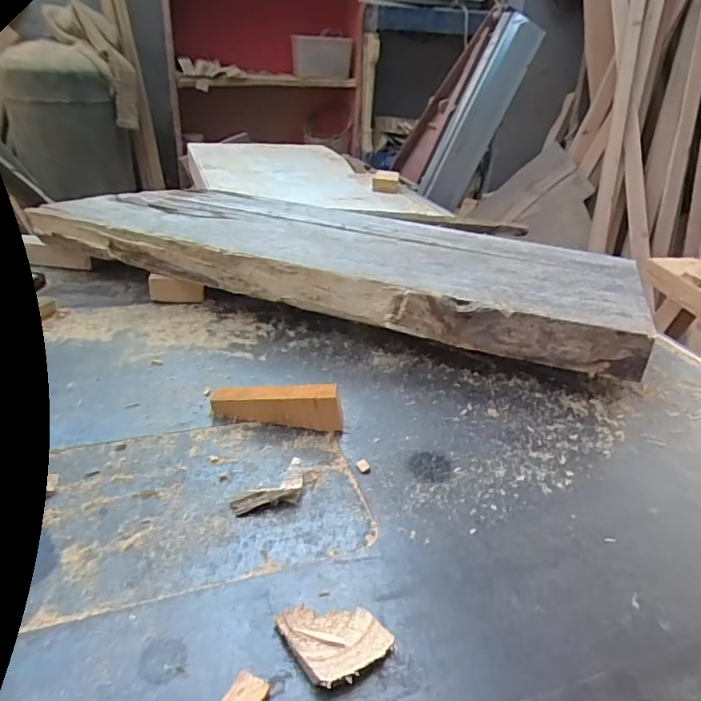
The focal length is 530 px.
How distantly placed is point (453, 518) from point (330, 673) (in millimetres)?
129

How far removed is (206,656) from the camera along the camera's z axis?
25.5 cm

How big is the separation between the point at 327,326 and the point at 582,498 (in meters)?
0.30

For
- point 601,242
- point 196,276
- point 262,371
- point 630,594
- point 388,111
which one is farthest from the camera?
point 388,111

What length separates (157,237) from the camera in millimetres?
569

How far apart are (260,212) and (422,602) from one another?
54.2 cm

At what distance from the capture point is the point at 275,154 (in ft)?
4.61

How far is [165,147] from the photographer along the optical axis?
7.214 feet

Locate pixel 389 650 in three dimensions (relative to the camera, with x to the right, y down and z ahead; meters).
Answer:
(0.019, 0.146, 0.257)

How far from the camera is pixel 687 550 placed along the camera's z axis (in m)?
0.33

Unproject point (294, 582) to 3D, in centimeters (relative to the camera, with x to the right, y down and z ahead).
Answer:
(-3.1, 12.8, 29.2)

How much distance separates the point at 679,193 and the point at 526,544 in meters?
1.98

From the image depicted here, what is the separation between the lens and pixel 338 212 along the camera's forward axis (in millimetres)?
722

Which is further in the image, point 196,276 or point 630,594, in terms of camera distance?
point 196,276

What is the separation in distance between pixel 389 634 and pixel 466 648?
0.130 ft

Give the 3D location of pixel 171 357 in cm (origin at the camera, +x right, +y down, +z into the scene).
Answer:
(-16.6, 0.6, 48.9)

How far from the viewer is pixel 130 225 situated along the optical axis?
589 millimetres

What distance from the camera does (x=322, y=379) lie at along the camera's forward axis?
0.48 meters

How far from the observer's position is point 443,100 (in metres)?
1.31

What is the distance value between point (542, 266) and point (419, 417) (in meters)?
0.26

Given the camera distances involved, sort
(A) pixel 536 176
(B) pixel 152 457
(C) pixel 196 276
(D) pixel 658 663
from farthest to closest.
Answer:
(A) pixel 536 176 → (C) pixel 196 276 → (B) pixel 152 457 → (D) pixel 658 663

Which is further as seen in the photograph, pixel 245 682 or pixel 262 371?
pixel 262 371

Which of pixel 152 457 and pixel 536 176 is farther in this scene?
pixel 536 176
